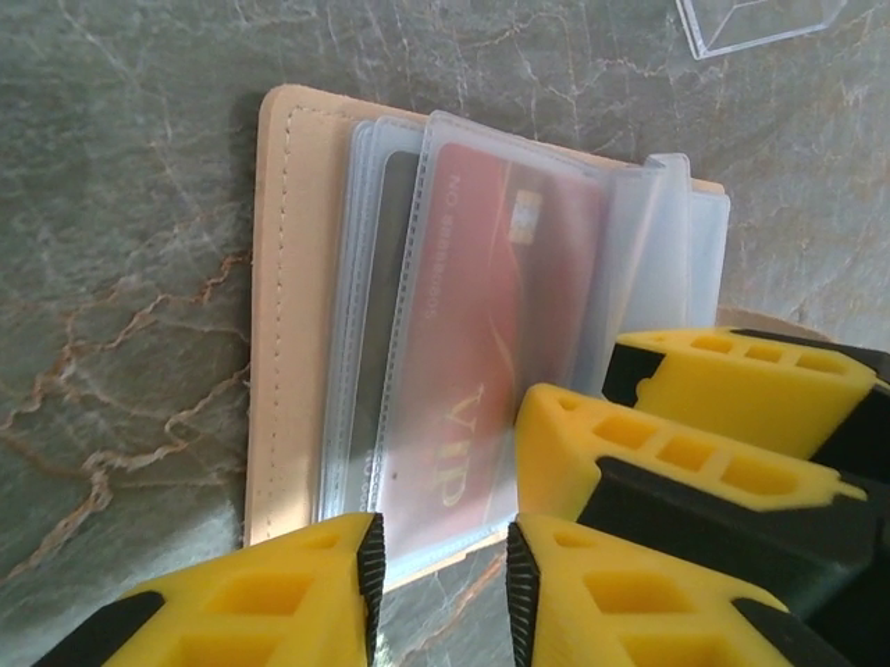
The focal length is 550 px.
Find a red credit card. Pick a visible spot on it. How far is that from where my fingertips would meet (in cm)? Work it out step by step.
Where the fingertips would meet: pixel (445, 537), depth ≈ 9.4 cm
Red credit card: pixel (505, 257), depth ≈ 11.6 cm
Ahead = object depth − fingertip depth = 11.6 − 9.4 = 2.2 cm
Right of the fingertips ≈ 1.3 cm
Down from the fingertips ≈ -5.1 cm
Straight-line distance = √(ahead² + right² + down²) = √(2.2² + 1.3² + (-5.1)²) = 5.7 cm
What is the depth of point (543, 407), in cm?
11.8
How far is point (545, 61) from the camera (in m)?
0.12
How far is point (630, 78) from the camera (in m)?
0.14
